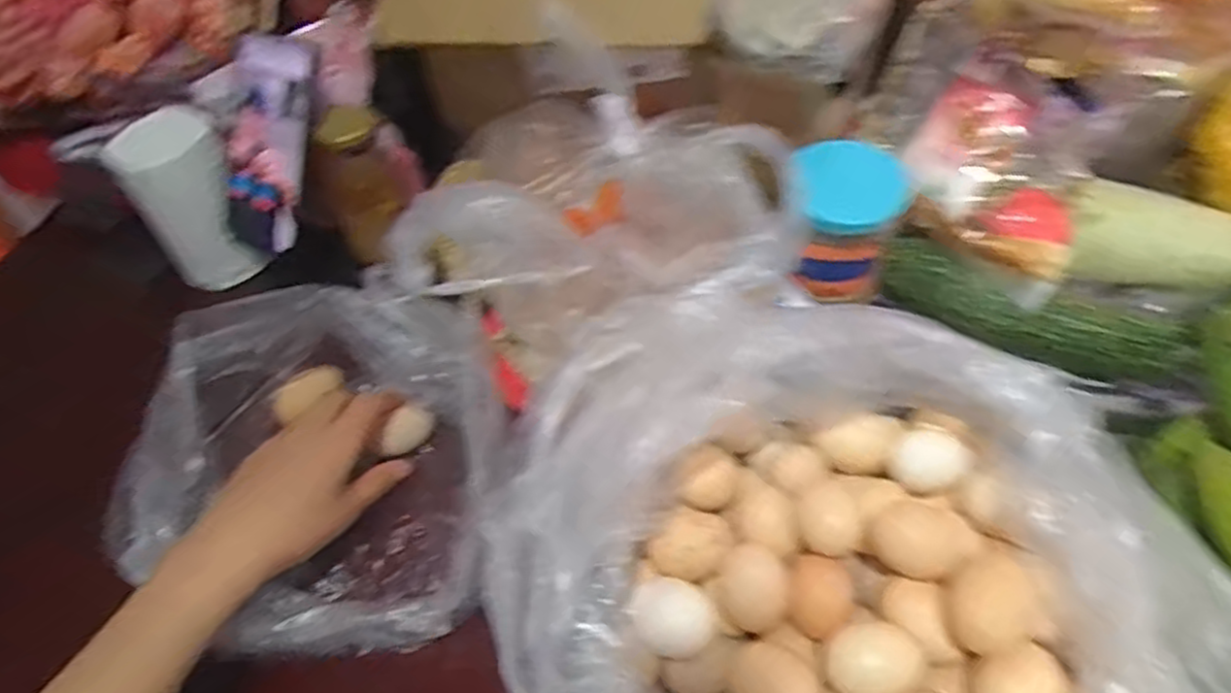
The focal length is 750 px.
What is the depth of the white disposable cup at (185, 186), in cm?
64.4
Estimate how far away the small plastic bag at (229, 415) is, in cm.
48.5
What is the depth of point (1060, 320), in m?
0.521
